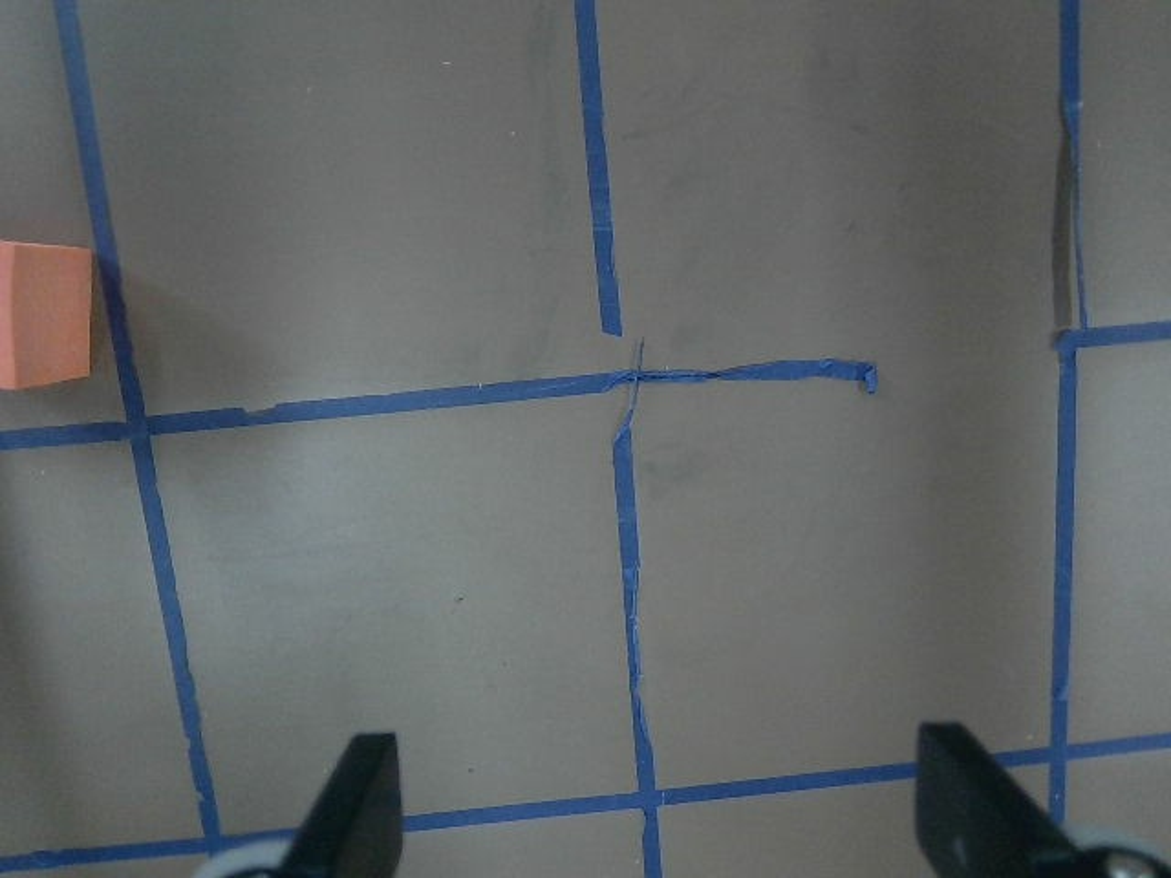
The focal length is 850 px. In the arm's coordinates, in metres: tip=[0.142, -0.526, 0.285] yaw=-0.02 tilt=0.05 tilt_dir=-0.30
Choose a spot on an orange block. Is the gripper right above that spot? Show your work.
Orange block: pixel (46, 282)
Spot straight below the gripper: (590, 488)
Gap right in the picture: about -0.242 m
Gap up in the picture: about 0.109 m
Picture right, in the arm's axes = (cos(yaw), sin(yaw)) = (cos(-0.02), sin(-0.02)) = (1.000, -0.020)
Picture up, in the arm's axes = (-sin(yaw), cos(yaw)) = (0.020, 1.000)
Move = gap right * picture right + gap up * picture up = -0.242 * (1.000, -0.020) + 0.109 * (0.020, 1.000) = (-0.240, 0.114) m
New position = tip + move = (0.142, -0.526) + (-0.240, 0.114) = (-0.098, -0.412) m
Length of the move = sqrt((-0.240)^2 + 0.114^2) = 0.266 m
Lined up (within 0.02 m)? 0.266 >= 0.02, so no
